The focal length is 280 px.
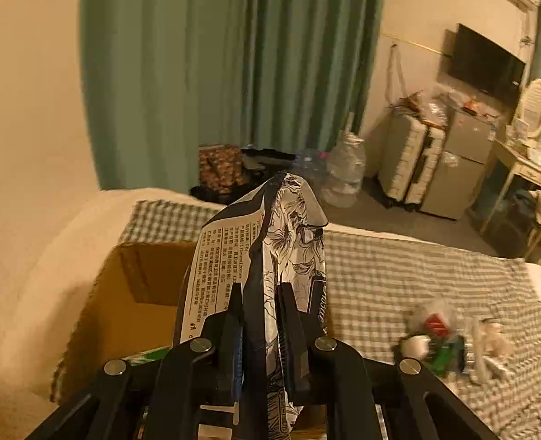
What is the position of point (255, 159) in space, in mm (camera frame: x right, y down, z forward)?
(-110, -435, 1985)

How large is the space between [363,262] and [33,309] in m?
0.633

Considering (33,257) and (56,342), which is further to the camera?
(33,257)

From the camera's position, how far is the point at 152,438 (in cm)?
4.0

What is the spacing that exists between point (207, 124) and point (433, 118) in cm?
138.6

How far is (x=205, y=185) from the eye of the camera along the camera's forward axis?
5.244ft

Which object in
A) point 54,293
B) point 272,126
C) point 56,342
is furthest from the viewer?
point 272,126

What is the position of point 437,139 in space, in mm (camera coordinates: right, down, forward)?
(1043, -494, 1456)

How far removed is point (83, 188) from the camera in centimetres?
51.9

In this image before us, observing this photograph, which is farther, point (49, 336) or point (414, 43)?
point (414, 43)

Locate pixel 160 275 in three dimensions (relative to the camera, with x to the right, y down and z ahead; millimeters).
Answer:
(-152, 77, 359)

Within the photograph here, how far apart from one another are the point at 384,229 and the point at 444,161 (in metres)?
0.611

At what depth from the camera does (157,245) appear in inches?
12.80

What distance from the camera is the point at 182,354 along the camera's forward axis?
0.069 meters

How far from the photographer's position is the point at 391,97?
5.660 ft

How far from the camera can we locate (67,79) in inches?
15.02

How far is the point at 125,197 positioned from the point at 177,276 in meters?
0.313

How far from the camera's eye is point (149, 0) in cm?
59.0

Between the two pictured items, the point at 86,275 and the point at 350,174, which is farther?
the point at 350,174

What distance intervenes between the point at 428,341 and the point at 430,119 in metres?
1.533

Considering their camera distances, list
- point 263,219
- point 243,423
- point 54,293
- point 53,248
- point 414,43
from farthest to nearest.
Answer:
point 414,43, point 53,248, point 54,293, point 263,219, point 243,423

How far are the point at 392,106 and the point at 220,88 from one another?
1208 mm

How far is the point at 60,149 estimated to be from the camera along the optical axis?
16.57 inches
